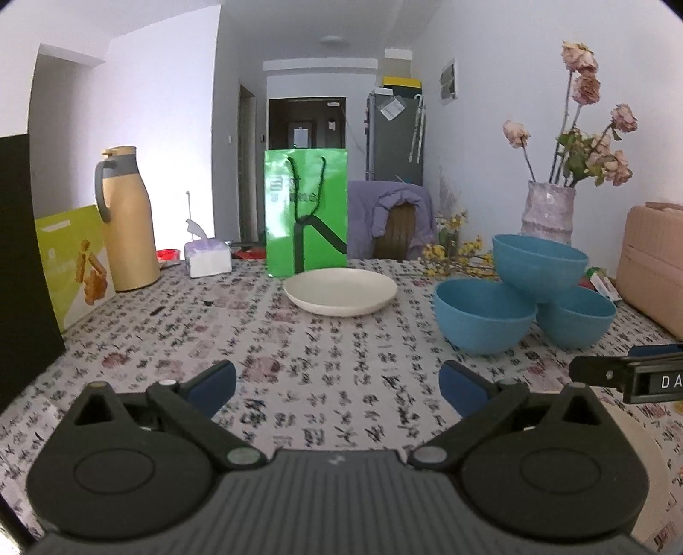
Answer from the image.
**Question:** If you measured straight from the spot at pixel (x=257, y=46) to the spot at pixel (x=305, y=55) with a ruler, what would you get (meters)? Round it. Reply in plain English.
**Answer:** Roughly 0.8 m.

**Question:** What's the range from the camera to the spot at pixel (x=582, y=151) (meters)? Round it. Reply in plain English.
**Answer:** 0.6 m or so.

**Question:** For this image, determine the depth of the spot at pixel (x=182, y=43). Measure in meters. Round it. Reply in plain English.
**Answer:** Somewhere near 2.2 m.

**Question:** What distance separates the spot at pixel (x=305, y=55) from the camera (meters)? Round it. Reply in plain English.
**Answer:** Approximately 3.9 m.

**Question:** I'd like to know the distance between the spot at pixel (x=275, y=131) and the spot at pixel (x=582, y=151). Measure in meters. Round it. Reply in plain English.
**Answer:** I get 5.1 m.

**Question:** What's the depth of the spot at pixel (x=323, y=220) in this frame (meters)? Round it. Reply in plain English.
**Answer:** It's about 0.7 m away.

